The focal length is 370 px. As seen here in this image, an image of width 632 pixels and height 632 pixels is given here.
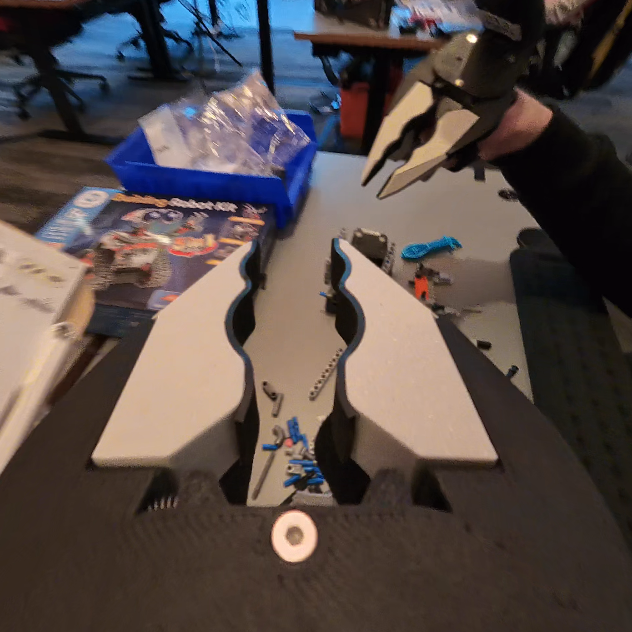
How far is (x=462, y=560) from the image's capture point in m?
0.051

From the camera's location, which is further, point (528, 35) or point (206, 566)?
point (528, 35)

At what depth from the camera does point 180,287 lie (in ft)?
1.398

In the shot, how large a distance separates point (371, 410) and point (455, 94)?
0.341 meters

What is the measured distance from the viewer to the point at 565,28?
149.4 cm

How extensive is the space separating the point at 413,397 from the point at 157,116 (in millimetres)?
620

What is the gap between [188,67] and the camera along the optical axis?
2924mm

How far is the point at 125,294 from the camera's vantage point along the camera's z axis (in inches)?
16.52

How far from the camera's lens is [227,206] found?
524 mm

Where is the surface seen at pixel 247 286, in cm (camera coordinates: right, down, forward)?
(-2.0, -0.9, 10.4)

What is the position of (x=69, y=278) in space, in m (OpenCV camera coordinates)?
(-0.196, -0.031, 0.277)

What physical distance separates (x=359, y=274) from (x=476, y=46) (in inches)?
12.42

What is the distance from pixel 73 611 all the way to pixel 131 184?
0.624 meters

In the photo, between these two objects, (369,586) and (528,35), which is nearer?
(369,586)

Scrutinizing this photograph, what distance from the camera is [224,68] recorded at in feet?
9.571

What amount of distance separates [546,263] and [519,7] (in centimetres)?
34.9

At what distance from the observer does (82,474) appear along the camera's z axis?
6.1cm

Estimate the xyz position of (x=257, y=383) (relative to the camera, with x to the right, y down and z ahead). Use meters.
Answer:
(-0.069, 0.074, 0.423)

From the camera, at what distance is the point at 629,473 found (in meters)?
0.358

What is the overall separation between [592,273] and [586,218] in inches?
2.82
